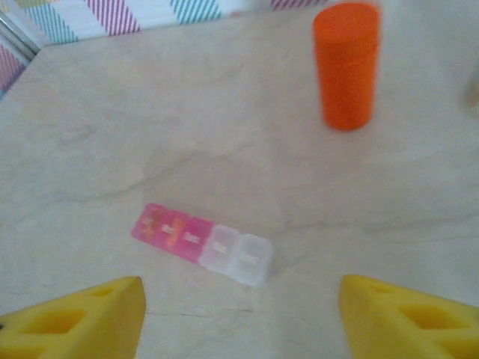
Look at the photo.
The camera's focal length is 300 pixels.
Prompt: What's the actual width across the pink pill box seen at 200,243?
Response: about 4.0 centimeters

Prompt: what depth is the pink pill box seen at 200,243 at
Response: about 26.6 centimeters

